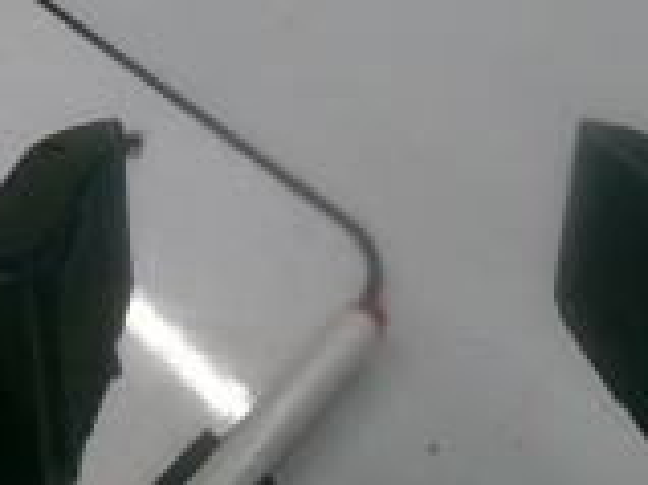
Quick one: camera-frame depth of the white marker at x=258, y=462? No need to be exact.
About 177 mm
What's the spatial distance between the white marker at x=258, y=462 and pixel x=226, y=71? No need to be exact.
About 122 mm
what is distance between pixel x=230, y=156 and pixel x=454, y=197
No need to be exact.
About 61 mm
